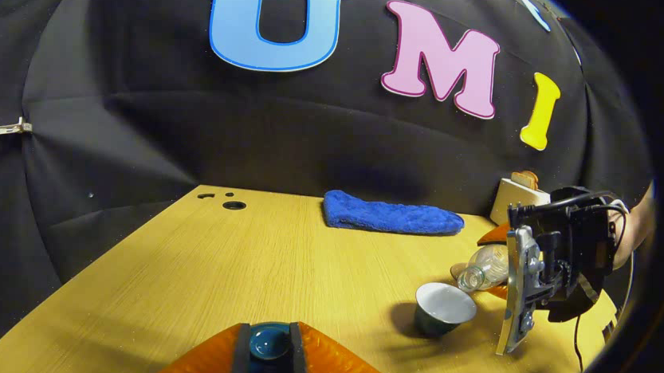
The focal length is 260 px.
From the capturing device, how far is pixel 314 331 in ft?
0.383

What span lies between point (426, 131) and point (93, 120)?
854 millimetres

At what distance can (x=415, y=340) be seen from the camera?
229mm

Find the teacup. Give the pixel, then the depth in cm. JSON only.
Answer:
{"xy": [444, 307], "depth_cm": 25.5}

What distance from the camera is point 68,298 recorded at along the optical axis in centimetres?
13.8

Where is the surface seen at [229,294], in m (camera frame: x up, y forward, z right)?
(-0.147, 0.256, -0.117)

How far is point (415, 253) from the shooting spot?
46.2 cm

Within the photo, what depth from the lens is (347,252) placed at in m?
0.429

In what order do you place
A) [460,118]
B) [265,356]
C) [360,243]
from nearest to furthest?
1. [265,356]
2. [360,243]
3. [460,118]

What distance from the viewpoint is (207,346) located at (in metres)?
0.086

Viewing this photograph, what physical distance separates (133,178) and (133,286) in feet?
1.478

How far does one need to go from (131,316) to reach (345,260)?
0.324m

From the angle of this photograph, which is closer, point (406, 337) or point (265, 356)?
point (265, 356)

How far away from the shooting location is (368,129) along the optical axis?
0.608 metres

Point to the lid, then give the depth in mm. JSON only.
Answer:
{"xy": [269, 340], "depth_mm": 108}

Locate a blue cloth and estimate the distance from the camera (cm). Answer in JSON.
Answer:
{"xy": [391, 213], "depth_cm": 63.6}

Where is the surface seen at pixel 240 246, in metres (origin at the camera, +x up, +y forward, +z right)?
(-0.111, 0.379, -0.146)

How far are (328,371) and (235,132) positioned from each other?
59.4 centimetres

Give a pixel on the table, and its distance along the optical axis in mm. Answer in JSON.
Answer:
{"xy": [232, 268], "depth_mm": 311}

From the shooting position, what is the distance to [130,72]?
0.421 metres

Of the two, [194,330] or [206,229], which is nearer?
[194,330]
